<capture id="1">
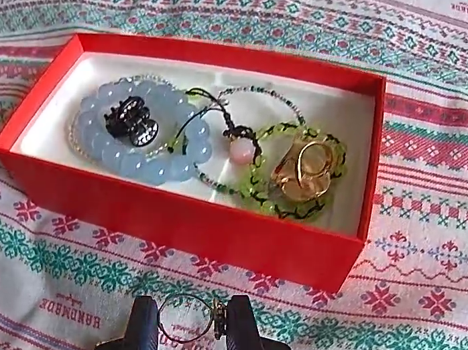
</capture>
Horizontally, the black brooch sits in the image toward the left.
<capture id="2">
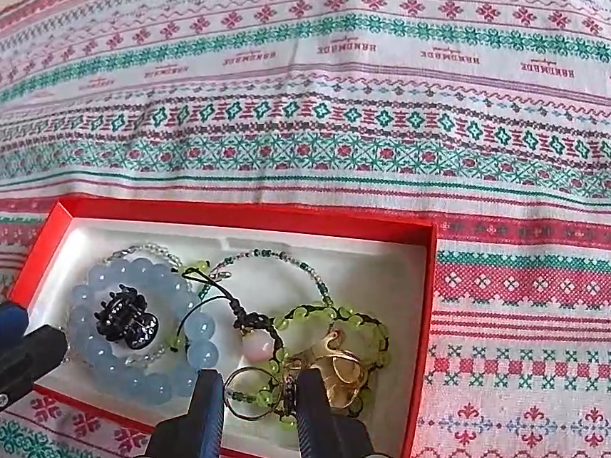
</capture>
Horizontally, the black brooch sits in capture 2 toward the left.
